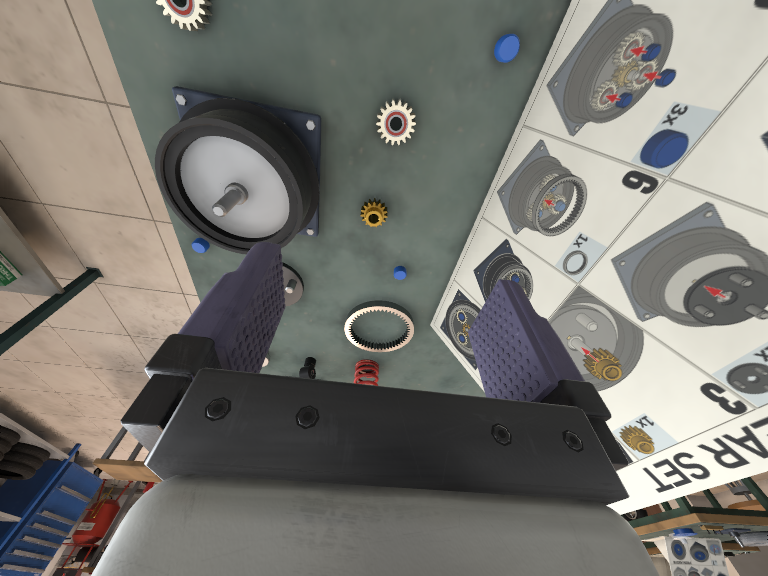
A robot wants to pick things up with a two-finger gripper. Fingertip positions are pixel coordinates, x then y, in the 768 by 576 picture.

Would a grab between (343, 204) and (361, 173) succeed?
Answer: No

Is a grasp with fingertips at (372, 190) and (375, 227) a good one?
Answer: Yes

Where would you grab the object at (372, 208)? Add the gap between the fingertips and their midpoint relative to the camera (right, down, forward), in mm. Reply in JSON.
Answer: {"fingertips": [[341, 211], [405, 212]], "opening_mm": 79, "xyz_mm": [-13, -95, 345]}

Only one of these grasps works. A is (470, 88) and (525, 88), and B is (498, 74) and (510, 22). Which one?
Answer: B

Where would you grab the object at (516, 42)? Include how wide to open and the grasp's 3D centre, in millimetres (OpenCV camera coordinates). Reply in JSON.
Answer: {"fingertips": [[498, 78], [511, 17]], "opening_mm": 41, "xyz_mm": [107, -211, 246]}

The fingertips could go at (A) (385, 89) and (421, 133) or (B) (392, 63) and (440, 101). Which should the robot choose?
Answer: A

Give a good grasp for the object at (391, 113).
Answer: [[366, 126], [425, 116]]

